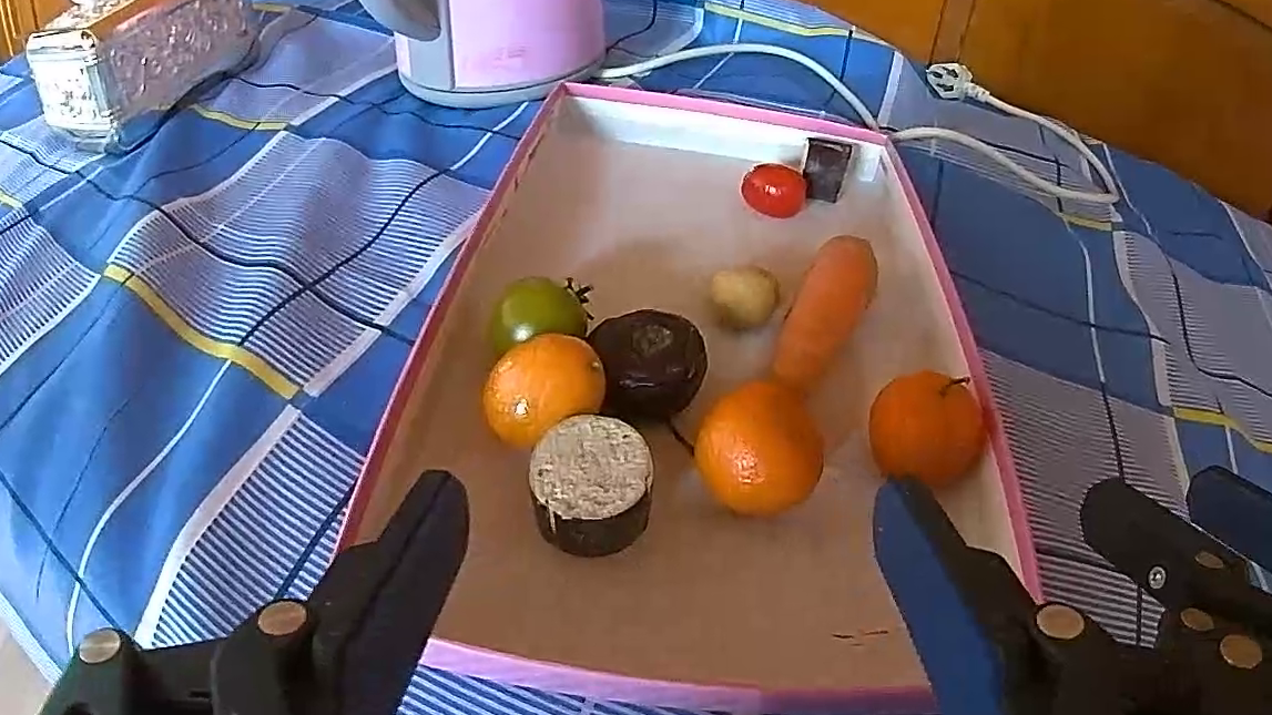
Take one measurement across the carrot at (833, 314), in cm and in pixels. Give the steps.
Real span ~ 2.6 cm
Opposite edges: (795, 296), (856, 326)
Span in the image = sqrt((856 - 795)**2 + (326 - 296)**2) = 68 px
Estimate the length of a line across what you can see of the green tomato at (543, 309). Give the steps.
Real span ~ 3.3 cm
Opposite edges: (490, 321), (584, 300)
Span in the image = sqrt((584 - 490)**2 + (321 - 300)**2) = 96 px
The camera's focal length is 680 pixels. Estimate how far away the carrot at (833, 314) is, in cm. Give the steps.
Distance = focal length * real span / span in the image = 680 * 2.6 / 68 = 26.0 cm
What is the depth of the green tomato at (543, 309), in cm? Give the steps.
Distance = focal length * real span / span in the image = 680 * 3.3 / 96 = 23.4 cm
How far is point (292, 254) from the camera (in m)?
0.269
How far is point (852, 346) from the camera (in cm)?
27.0
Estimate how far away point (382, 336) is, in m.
0.248
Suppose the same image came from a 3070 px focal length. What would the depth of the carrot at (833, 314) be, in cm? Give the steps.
Distance = focal length * real span / span in the image = 3070 * 2.6 / 68 = 117.4 cm
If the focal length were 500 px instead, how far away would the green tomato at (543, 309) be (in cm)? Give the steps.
Distance = focal length * real span / span in the image = 500 * 3.3 / 96 = 17.2 cm
